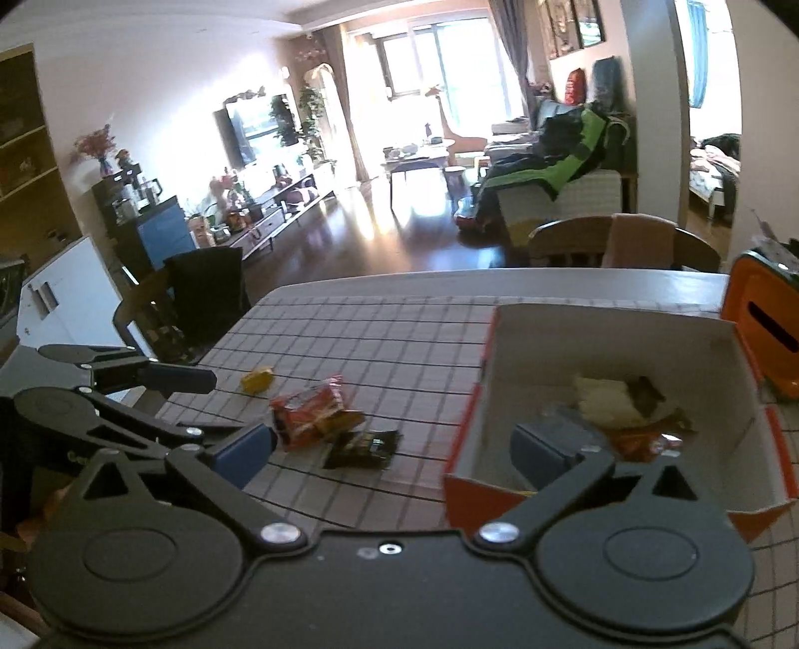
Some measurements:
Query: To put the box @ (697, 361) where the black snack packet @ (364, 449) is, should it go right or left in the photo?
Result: left
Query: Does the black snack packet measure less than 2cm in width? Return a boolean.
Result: False
